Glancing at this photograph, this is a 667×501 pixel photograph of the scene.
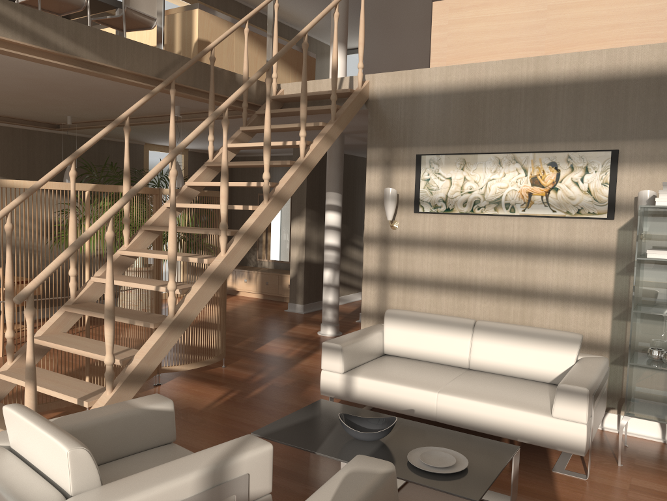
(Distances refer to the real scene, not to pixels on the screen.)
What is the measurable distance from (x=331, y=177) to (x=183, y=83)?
2.50m

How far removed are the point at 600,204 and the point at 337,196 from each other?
3289 millimetres

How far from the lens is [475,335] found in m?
4.18

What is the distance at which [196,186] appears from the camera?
15.3 ft

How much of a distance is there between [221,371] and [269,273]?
4023 mm

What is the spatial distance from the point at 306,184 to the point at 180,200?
3804 millimetres

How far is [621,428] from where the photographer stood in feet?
11.6

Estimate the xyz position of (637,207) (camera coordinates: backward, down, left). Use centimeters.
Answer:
(-401, -30, -211)

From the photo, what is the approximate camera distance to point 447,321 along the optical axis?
432 cm

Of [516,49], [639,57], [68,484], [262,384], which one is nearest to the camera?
[68,484]

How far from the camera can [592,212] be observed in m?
4.15

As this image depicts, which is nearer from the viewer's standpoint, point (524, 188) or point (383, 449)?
point (383, 449)

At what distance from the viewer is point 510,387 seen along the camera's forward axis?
3.74m

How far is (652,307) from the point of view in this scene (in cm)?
363

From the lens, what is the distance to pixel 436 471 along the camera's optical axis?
2.72 metres

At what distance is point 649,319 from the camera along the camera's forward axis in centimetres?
375

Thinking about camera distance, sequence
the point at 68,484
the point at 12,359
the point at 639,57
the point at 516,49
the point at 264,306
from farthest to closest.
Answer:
the point at 264,306 → the point at 516,49 → the point at 639,57 → the point at 12,359 → the point at 68,484

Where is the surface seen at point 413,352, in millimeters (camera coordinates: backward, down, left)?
(-4399, 776, -608)

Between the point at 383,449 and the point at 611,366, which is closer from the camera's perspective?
the point at 383,449

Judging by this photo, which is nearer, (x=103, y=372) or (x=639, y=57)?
(x=639, y=57)

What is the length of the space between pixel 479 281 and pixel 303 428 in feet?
6.80

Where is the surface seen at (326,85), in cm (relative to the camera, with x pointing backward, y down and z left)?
(-529, -151, 6)

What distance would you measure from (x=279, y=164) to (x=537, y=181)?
1935mm
